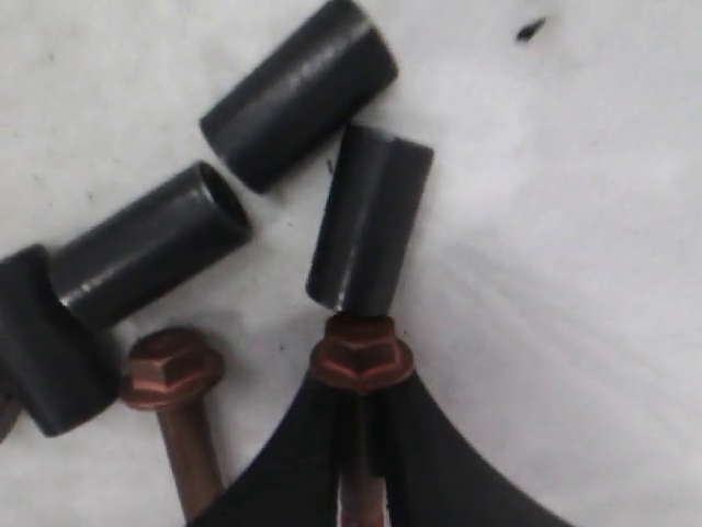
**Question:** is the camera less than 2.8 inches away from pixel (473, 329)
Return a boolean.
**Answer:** false

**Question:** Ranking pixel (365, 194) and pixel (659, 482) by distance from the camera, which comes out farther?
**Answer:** pixel (659, 482)

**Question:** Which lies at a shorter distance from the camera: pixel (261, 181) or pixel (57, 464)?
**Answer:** pixel (261, 181)

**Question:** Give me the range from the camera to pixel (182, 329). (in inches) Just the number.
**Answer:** 4.6

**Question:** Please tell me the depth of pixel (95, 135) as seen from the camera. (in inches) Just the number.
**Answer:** 4.2

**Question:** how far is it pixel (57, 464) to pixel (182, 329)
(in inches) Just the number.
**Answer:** 1.8

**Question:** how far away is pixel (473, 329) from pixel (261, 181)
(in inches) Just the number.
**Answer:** 2.4

